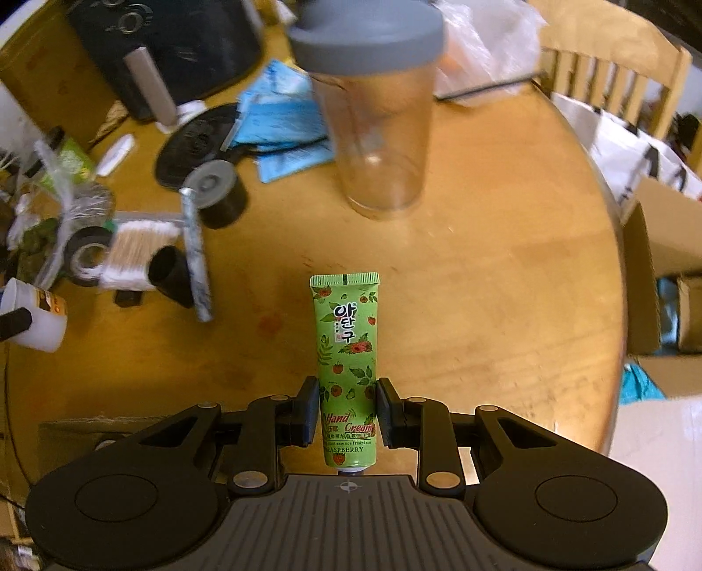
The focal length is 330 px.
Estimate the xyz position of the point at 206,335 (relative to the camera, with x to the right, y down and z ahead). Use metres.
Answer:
(-0.125, 0.023, 0.243)

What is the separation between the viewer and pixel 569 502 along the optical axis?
0.145ft

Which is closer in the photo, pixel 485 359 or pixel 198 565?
pixel 198 565

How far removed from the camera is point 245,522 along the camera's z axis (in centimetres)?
4.4

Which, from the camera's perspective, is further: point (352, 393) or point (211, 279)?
point (211, 279)

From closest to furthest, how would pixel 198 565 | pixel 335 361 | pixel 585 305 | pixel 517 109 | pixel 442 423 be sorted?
pixel 198 565 → pixel 442 423 → pixel 335 361 → pixel 585 305 → pixel 517 109

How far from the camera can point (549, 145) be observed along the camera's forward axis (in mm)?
277

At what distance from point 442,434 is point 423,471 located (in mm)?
17

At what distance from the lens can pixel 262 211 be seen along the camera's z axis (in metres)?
0.278

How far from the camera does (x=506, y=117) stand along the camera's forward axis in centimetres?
29.4

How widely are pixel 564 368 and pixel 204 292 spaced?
0.283 metres

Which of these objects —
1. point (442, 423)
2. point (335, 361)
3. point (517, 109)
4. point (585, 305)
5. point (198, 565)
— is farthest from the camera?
point (517, 109)

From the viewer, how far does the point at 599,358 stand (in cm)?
20.4

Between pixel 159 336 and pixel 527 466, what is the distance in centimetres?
28.6

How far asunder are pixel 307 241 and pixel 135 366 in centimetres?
19.4

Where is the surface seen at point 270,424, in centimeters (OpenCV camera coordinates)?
(-2.3, 3.0, 7.8)

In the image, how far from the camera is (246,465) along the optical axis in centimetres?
6.0

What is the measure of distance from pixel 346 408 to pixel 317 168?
0.238 metres

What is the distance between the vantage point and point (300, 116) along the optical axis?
0.953ft

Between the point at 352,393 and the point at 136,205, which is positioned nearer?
the point at 352,393

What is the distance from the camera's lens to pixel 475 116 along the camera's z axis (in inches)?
11.62

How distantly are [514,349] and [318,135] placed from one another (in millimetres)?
260

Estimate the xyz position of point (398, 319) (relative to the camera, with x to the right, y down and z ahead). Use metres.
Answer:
(0.027, 0.009, 0.237)
